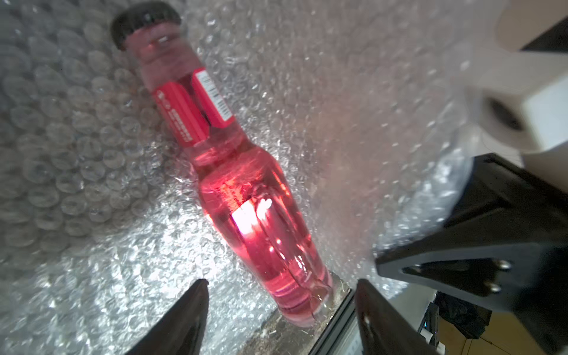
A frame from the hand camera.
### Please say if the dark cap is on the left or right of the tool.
Left

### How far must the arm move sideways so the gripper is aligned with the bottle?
17 millimeters left

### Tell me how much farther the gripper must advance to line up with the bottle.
Roughly 27 millimeters

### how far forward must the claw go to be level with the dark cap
Roughly 37 millimeters

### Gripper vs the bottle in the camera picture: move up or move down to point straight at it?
Up

